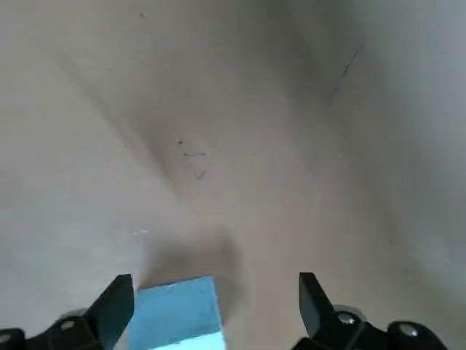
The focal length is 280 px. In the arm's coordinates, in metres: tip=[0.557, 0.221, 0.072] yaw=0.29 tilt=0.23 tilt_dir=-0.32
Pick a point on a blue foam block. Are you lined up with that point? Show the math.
Blue foam block: pixel (175, 313)
Spot straight below the gripper: (206, 225)
Error right in the picture: about -0.026 m
Error up in the picture: about -0.049 m
Picture right, in the arm's axes = (cos(yaw), sin(yaw)) = (cos(0.29), sin(0.29)) = (0.958, 0.286)
Picture up, in the arm's axes = (-sin(yaw), cos(yaw)) = (-0.286, 0.958)
Move = error right * picture right + error up * picture up = -0.026 * (0.958, 0.286) + (-0.049) * (-0.286, 0.958) = (-0.011, -0.054) m
Goal = tip + move = (0.557, 0.221) + (-0.011, -0.054) = (0.546, 0.167) m
Distance to move = sqrt((-0.011)^2 + (-0.054)^2) = 0.055 m
Lined up (within 0.02 m)? 0.055 >= 0.02, so no
